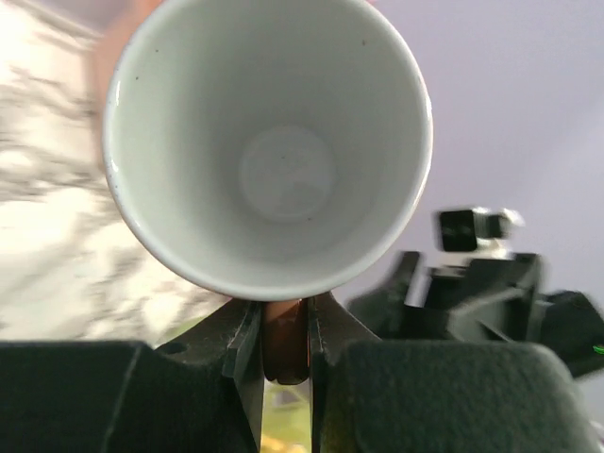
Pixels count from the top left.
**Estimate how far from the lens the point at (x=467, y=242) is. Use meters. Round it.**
0.34 m.

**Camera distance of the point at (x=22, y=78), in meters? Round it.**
0.35 m.

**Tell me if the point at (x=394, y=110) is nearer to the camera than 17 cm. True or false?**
True.

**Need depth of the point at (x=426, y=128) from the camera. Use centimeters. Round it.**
9 cm.

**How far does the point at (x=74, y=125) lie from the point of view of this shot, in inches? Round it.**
15 in.

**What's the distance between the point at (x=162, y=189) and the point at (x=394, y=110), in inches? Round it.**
3 in.

